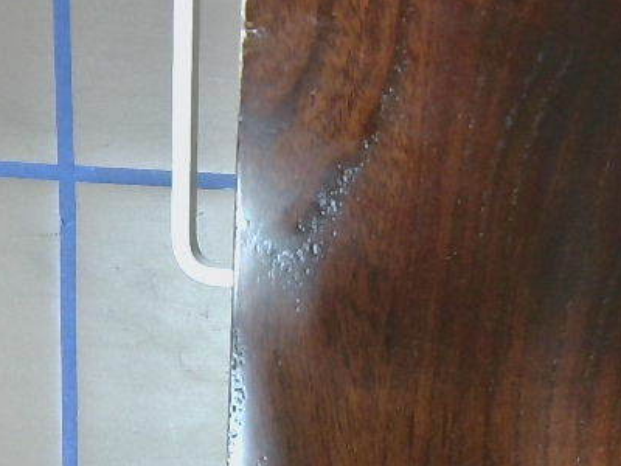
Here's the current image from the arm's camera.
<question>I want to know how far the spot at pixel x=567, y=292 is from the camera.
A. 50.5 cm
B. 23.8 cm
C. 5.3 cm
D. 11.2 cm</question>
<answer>B</answer>
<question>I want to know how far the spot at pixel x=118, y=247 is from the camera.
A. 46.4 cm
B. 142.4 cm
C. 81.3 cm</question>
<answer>A</answer>
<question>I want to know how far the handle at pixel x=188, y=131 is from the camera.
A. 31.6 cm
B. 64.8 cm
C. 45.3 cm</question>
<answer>A</answer>
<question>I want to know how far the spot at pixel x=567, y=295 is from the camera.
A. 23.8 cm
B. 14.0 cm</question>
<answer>A</answer>
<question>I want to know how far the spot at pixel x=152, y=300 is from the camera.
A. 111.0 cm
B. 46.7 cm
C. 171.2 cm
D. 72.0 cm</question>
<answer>B</answer>
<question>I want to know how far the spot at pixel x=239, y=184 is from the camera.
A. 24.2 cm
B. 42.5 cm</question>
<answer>A</answer>
